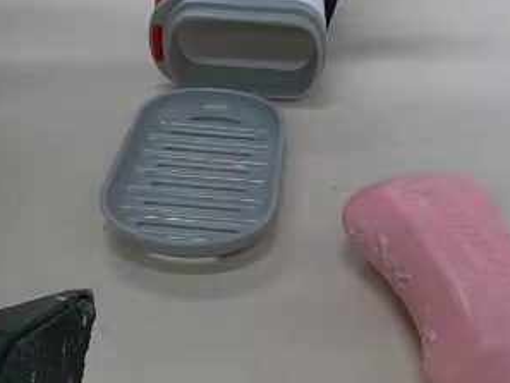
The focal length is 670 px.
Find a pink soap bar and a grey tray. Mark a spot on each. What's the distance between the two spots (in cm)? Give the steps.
Pink soap bar: pixel (435, 236), depth ≈ 18.4 cm
Grey tray: pixel (191, 188), depth ≈ 23.2 cm
Difference across the image ≈ 7.4 cm
Depth difference = 23.2 − 18.4 = 4.8 cm
Total distance = √(difference across the image² + depth difference²) = √(7.4² + 4.8²) = 8.8 cm
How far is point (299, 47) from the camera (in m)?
0.271
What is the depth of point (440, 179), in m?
0.215
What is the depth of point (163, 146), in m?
0.251
